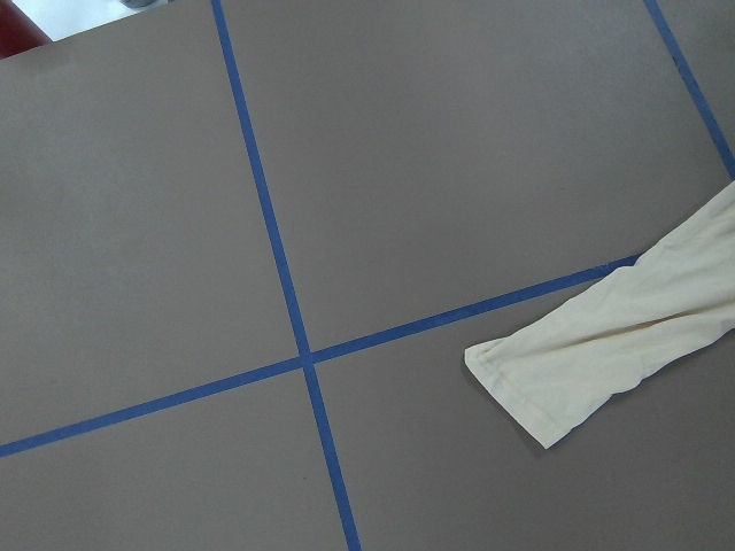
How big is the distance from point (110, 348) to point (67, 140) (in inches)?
8.57

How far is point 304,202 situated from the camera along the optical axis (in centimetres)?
48.9

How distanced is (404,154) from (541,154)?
0.12 meters

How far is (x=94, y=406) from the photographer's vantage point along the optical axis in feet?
1.53

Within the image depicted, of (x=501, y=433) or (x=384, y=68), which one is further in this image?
(x=384, y=68)

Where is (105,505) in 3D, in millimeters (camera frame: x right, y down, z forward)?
(-221, 191, 447)

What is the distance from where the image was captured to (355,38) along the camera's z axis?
0.52 meters

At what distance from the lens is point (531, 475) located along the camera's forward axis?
420mm

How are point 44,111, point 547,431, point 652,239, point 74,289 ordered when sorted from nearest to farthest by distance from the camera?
point 547,431, point 652,239, point 74,289, point 44,111

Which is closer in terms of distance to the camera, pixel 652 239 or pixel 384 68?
pixel 652 239

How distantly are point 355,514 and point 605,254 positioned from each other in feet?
0.98

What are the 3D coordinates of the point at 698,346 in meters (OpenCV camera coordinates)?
(0.261, 0.053, 0.421)

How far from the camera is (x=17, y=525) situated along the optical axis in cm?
45.1

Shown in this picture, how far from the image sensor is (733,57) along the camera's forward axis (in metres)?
0.48

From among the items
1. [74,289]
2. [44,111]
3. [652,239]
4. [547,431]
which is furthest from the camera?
[44,111]

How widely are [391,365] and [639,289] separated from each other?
212 millimetres

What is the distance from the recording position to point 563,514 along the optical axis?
41.2 cm

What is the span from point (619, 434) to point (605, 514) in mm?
62

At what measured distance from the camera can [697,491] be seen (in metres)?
0.41

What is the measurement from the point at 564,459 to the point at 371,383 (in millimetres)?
163

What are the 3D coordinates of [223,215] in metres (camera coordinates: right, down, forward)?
(-0.134, -0.059, 0.495)

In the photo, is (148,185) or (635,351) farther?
(148,185)

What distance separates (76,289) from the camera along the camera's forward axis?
0.49 meters
